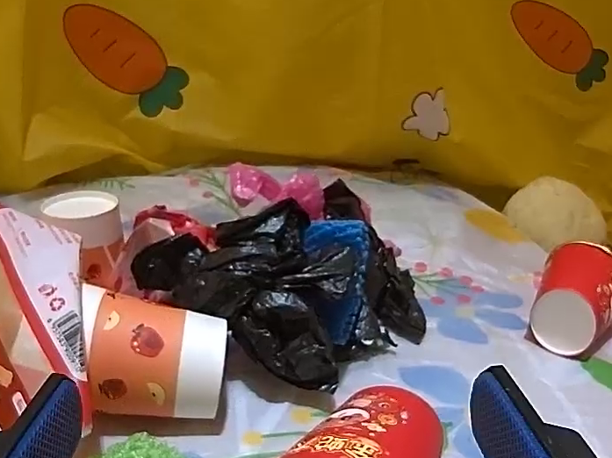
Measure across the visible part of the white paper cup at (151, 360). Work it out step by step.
Real span ≈ 5.5 cm
Edges: (149, 415), (155, 303)
Apparent span = √((155 − 149)² + (415 − 303)²) = 112 px
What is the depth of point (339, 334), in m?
0.29
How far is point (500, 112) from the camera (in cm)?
63.8
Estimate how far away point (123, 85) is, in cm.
58.0
